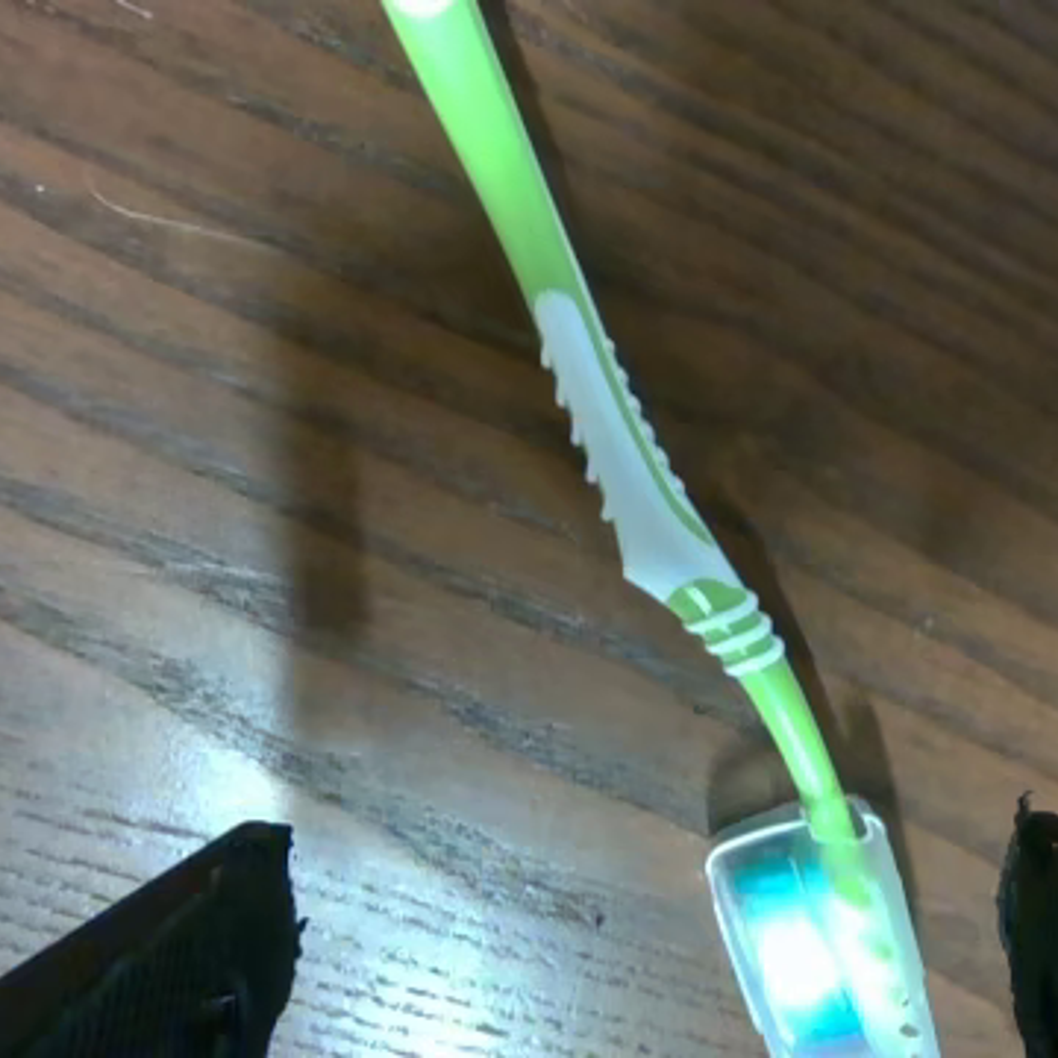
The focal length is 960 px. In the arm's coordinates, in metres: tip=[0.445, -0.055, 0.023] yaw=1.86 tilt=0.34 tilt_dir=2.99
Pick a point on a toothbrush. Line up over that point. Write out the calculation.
Toothbrush: pixel (677, 568)
Where the gripper would land: (588, 752)
Error right in the image ~ 0.011 m
Error up in the image ~ 0.025 m
Image right, in the arm's axes = (cos(yaw), sin(yaw)) = (cos(1.86), sin(1.86)) = (-0.285, 0.958)
Image up, in the arm's axes = (-sin(yaw), cos(yaw)) = (-0.958, -0.285)
Move = error right * image right + error up * image up = 0.011 * (-0.285, 0.958) + 0.025 * (-0.958, -0.285) = (-0.027, 0.003) m
New position = tip + move = (0.445, -0.055) + (-0.027, 0.003) = (0.418, -0.052) m
Distance to move = sqrt((-0.027)**2 + 0.003**2) = 0.027 m
Already lined up (within 0.02 m)? 0.027 >= 0.02, so no
